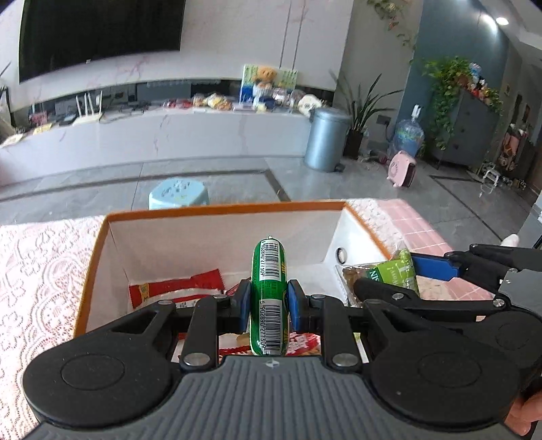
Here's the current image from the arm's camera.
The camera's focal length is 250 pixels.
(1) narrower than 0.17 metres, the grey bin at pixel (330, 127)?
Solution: no
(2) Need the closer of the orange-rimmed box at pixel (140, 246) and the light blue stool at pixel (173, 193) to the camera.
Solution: That's the orange-rimmed box.
